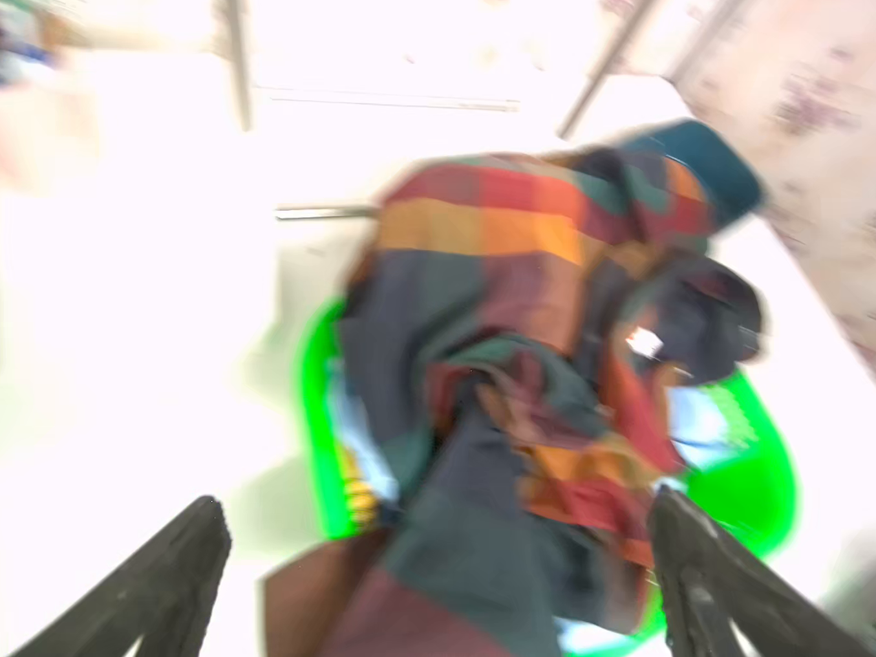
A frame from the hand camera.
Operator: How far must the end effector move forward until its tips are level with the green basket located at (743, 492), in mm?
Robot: 191 mm
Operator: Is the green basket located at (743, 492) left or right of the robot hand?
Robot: right
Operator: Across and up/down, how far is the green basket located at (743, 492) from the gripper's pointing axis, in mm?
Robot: 261 mm to the right; 242 mm down
